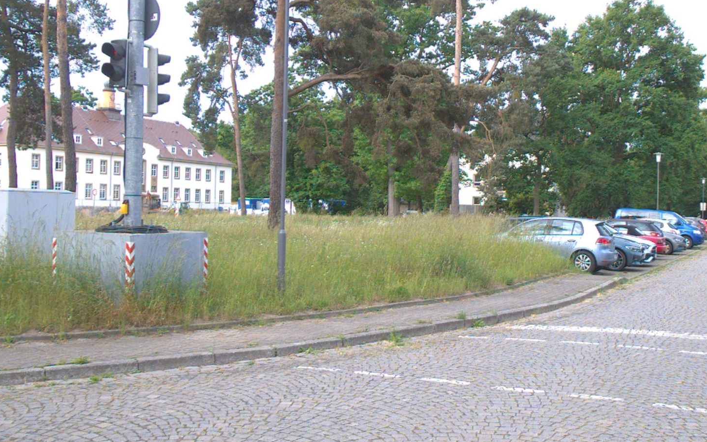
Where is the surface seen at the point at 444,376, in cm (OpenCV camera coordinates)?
(87, 143, 761)

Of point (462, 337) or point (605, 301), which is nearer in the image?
point (462, 337)

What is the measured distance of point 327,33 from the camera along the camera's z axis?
74.0 ft

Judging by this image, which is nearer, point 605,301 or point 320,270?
point 320,270

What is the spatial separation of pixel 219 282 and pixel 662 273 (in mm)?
15894

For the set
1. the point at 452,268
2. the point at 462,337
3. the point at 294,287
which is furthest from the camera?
the point at 452,268

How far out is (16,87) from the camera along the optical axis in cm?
5346

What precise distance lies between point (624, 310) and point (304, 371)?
24.0ft

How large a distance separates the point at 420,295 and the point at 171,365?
5665 mm

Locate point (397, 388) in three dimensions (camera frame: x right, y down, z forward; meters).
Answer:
(0.39, 1.41, 7.02)

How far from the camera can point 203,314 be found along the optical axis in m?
10.1

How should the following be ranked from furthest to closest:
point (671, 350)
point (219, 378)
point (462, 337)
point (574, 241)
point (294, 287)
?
1. point (574, 241)
2. point (294, 287)
3. point (462, 337)
4. point (671, 350)
5. point (219, 378)

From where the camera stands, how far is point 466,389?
706 cm

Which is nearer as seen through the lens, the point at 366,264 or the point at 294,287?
the point at 294,287

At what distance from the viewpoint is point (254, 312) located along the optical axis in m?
10.4

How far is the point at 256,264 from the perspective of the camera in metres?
11.9

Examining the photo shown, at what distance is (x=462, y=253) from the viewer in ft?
48.5

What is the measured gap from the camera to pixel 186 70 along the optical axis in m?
73.1

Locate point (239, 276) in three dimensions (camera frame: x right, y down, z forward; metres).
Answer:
(-1.63, 0.76, 11.44)

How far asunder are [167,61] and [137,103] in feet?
2.51

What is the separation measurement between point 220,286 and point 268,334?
52.3 inches

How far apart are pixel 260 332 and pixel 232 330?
38cm

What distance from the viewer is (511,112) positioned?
72004 mm
